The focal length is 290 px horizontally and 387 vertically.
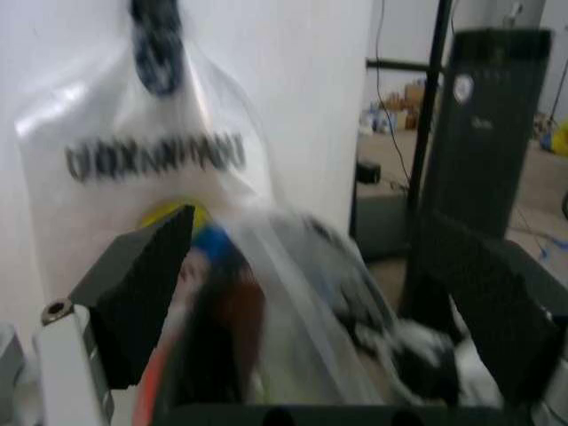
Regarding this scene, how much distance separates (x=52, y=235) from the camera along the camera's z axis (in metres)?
0.340

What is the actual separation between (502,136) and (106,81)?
31.21 inches

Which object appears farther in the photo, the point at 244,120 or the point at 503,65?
the point at 503,65

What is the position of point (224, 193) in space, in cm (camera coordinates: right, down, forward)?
(-8.8, -2.3, 43.8)

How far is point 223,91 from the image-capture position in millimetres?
442

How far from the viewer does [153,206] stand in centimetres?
41.1

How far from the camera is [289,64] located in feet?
1.835

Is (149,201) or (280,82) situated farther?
(280,82)

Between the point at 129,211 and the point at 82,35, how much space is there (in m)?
0.169

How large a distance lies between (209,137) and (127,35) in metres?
0.139

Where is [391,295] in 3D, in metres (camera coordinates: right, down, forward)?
(0.383, 0.217, 1.004)

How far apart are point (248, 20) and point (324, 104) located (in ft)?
0.757

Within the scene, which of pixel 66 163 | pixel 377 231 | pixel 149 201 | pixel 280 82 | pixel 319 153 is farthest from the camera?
pixel 377 231

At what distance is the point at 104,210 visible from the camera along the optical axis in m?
0.371

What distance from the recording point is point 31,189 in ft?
1.053

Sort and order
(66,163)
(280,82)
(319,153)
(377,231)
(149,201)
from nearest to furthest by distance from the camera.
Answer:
(66,163)
(149,201)
(280,82)
(319,153)
(377,231)

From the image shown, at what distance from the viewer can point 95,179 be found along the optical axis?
358 mm

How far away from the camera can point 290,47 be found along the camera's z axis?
1.812ft

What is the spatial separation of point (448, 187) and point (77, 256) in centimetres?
79.3

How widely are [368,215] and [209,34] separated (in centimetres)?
111.3

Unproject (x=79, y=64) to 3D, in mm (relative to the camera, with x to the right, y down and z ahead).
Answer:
(-247, -136, 346)

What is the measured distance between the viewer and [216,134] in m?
0.423

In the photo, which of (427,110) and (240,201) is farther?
(427,110)
